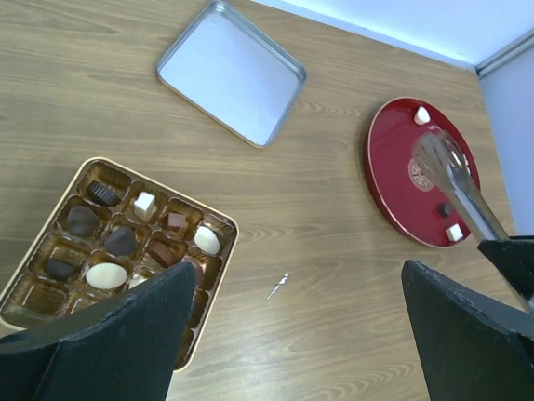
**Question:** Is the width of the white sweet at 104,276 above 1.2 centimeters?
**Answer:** Yes

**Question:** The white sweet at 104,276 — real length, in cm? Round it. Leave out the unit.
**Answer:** 4

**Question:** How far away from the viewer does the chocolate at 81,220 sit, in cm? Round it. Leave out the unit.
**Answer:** 38

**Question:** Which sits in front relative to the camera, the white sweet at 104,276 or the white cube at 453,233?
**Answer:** white sweet

